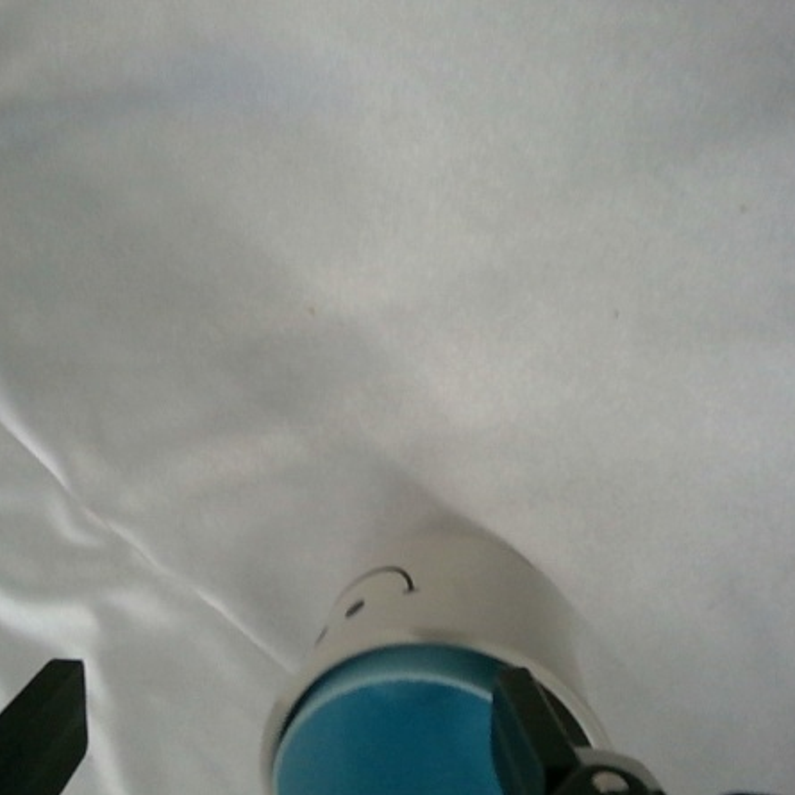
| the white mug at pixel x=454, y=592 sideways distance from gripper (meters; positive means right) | +0.045 |
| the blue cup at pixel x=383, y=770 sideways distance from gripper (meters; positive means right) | +0.025 |
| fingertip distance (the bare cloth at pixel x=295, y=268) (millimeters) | 146 |
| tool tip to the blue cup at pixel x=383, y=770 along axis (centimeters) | 3.4 |
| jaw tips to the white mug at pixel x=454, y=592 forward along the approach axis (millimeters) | 38 |
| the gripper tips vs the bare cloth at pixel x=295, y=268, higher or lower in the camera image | lower |
